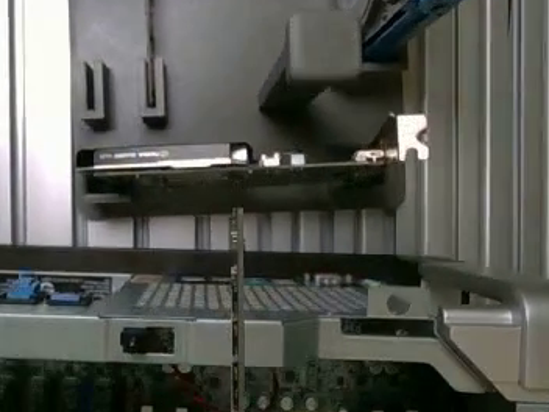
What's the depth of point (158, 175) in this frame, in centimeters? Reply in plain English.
Looking through the camera, point (158, 175) is about 31.7 cm away.
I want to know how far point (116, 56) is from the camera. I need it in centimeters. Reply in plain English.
Relative to the camera, point (116, 56) sits at a depth of 37.6 cm.
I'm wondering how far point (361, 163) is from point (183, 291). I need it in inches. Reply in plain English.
The vector from point (183, 291) to point (361, 163) has a length of 4.2 in.
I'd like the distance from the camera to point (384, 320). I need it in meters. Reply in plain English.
Looking through the camera, point (384, 320) is about 0.247 m away.
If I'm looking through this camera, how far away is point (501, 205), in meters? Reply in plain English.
The distance between the lens and point (501, 205) is 0.413 m.
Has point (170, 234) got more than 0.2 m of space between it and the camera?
Yes
